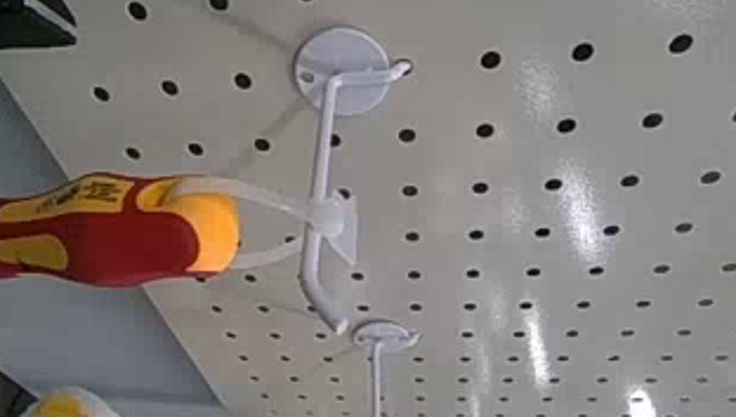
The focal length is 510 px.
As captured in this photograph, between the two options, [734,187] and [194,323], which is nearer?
[734,187]

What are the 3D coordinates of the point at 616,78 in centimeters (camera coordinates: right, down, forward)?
(8.3, -4.3, 18.1)

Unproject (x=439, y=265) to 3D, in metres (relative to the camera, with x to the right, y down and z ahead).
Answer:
(0.035, 0.028, 0.255)

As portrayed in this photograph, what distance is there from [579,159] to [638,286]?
95mm

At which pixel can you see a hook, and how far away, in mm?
(324, 222), 127 mm

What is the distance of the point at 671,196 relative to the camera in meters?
0.218

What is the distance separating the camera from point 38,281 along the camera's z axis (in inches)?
13.81

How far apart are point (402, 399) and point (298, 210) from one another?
0.278 m

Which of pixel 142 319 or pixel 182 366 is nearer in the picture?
pixel 142 319

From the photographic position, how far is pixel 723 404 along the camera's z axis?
350mm

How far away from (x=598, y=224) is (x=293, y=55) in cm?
14.8

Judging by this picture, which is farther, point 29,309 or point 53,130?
point 29,309

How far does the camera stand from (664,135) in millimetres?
197

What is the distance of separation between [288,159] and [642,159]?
5.39 inches

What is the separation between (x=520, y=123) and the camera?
0.640ft

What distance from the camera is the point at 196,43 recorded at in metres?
0.176

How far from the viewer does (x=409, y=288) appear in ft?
0.885

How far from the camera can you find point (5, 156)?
26.5 centimetres
